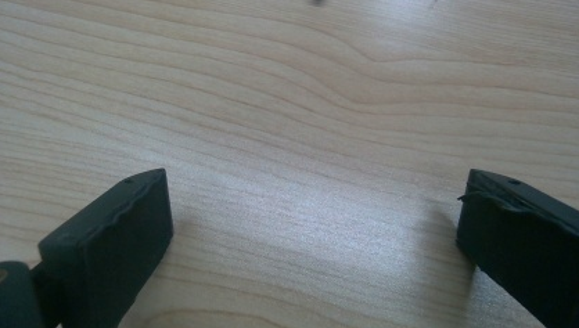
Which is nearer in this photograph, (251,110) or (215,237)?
(215,237)

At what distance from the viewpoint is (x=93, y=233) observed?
0.175 ft

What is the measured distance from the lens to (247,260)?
0.305ft

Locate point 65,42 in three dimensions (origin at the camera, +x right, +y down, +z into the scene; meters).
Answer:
(-0.102, -0.056, 0.135)

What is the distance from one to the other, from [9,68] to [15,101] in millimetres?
21

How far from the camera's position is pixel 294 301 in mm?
88

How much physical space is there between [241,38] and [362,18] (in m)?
0.058

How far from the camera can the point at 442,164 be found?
0.355ft

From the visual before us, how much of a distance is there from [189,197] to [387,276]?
0.069 meters

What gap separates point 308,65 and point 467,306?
103mm

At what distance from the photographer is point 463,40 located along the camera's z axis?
136 millimetres

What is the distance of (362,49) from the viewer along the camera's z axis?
13.4 centimetres

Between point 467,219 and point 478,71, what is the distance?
0.078m

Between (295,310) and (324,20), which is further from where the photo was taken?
(324,20)

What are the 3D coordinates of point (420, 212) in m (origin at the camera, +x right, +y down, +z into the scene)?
(0.044, 0.016, 0.100)

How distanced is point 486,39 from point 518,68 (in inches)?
0.77

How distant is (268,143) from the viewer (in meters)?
0.112

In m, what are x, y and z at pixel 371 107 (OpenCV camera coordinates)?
(0.033, -0.022, 0.119)

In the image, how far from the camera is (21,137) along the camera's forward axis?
4.42 inches

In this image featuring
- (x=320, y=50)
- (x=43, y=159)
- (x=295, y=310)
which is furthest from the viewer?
(x=320, y=50)

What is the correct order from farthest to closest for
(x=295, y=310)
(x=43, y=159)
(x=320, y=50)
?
(x=320, y=50) → (x=43, y=159) → (x=295, y=310)

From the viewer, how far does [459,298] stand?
3.48 inches

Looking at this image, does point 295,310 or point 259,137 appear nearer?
point 295,310
